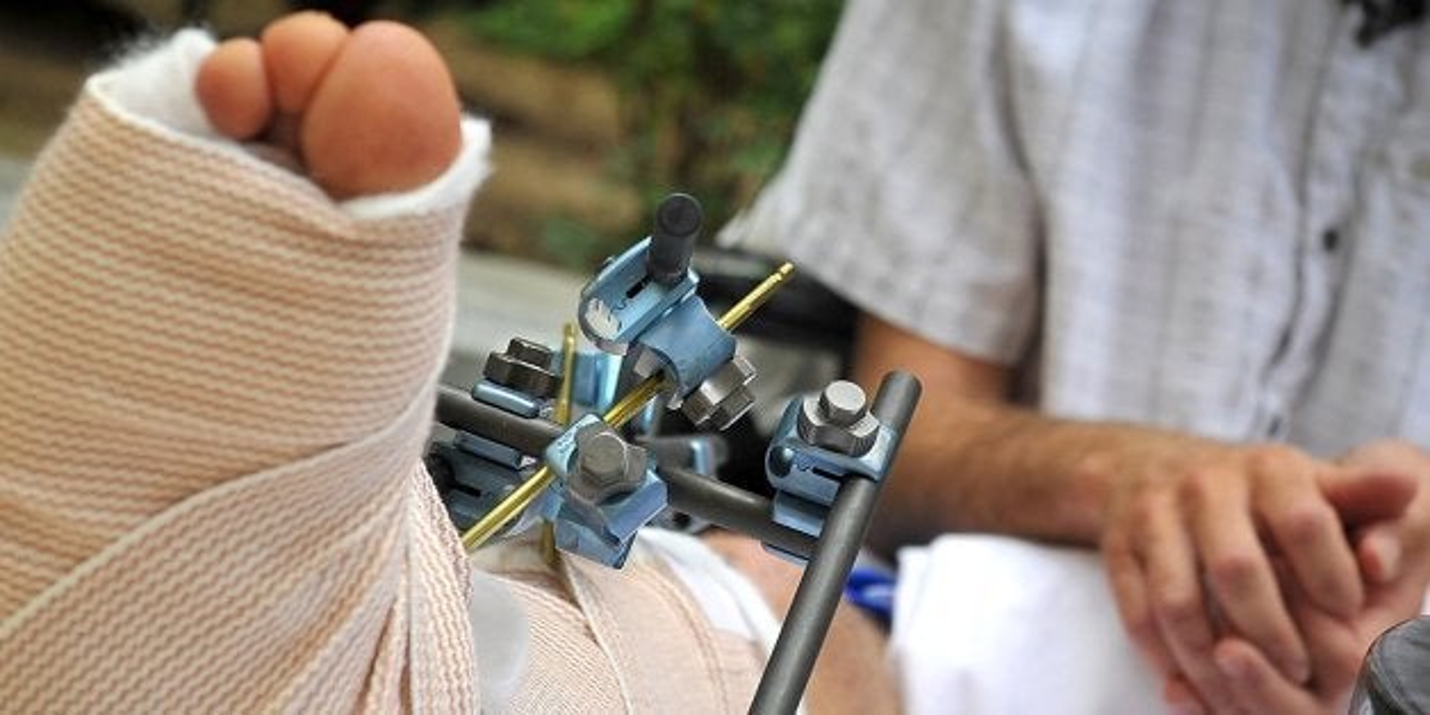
measured depth of the hex nut at (839,420): 61 cm
depth to the blue clamp at (488,456): 66 cm
the yellow metal rod at (615,417) camera distance: 63 cm
point (101,349) z-depth: 53 cm
depth to the metal clamp block at (600,492): 59 cm
